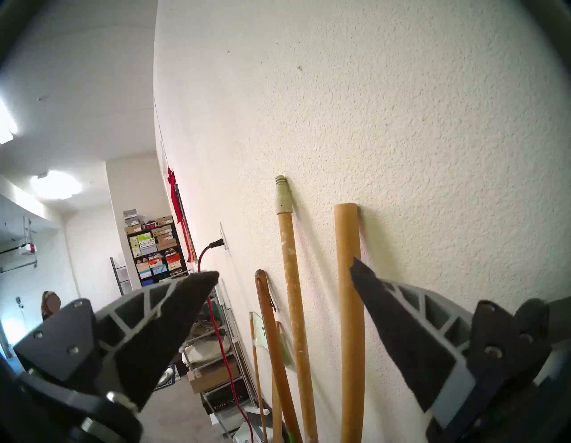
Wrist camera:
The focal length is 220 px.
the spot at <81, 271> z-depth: 427.3 centimetres
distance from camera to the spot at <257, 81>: 41.1 centimetres
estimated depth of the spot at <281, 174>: 41.8 centimetres
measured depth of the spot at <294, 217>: 41.2 centimetres
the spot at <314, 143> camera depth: 32.0 centimetres
